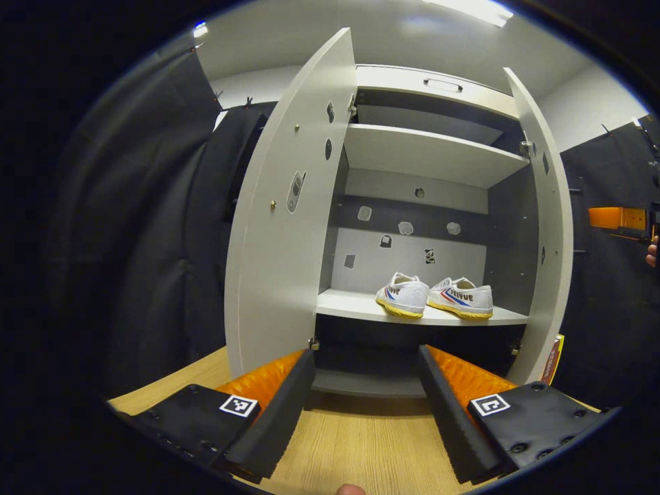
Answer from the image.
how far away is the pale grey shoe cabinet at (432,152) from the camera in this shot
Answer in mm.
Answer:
469 mm
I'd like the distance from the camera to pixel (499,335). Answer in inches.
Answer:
16.0 in
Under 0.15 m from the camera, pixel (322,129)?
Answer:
no
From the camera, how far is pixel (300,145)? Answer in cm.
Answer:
22.0 cm
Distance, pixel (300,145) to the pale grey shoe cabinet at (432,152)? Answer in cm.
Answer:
41.0 cm
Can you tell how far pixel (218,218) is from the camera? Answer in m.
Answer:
0.884 m
